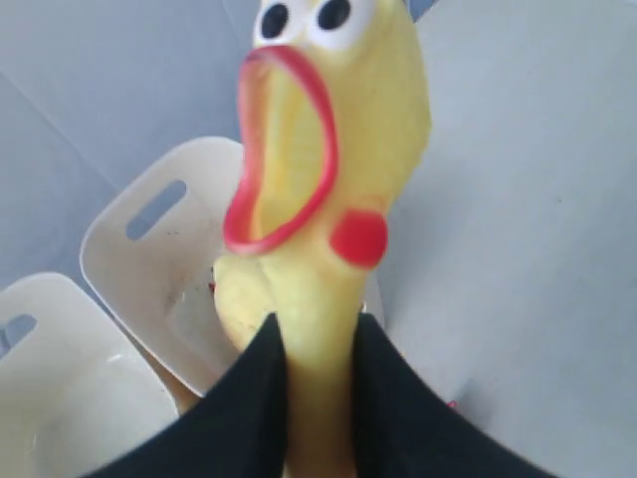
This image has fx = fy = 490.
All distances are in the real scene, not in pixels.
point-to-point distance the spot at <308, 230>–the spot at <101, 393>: 50.0 centimetres.
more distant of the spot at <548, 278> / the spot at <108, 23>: The spot at <108, 23>.
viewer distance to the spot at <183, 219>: 52.0 centimetres.
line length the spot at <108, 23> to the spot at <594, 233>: 54.7 centimetres.
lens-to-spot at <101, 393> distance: 50.6 centimetres.
